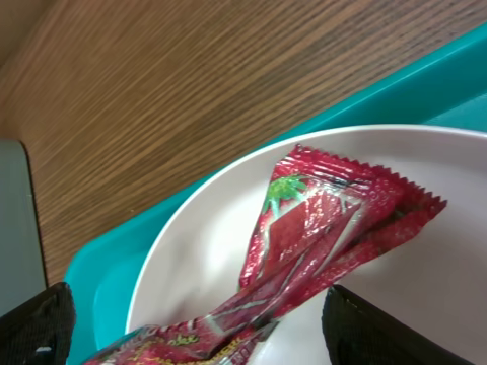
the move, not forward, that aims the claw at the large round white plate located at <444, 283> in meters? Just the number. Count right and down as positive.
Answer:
[0.075, -0.002]
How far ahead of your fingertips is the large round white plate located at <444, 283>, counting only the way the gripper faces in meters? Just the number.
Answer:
0.005
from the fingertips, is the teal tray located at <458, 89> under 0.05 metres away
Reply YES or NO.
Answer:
NO
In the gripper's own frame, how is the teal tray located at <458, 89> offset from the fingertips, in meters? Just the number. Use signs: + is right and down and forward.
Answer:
[0.079, -0.055, 0.030]
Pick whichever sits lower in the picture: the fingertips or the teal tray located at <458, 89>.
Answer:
the fingertips
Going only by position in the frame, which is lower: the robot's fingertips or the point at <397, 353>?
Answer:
the point at <397, 353>
